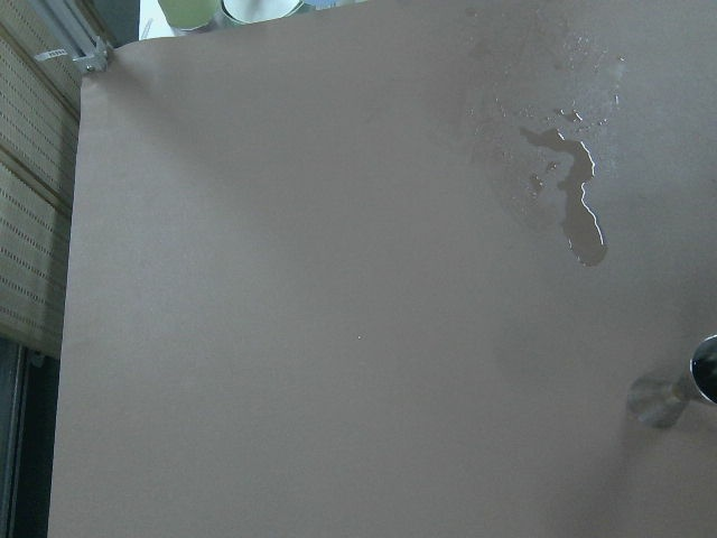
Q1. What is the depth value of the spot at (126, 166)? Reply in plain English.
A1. About 0.569 m from the camera.

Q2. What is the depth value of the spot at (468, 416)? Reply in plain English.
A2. About 0.432 m from the camera.

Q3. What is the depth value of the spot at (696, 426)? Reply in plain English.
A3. About 0.411 m from the camera.

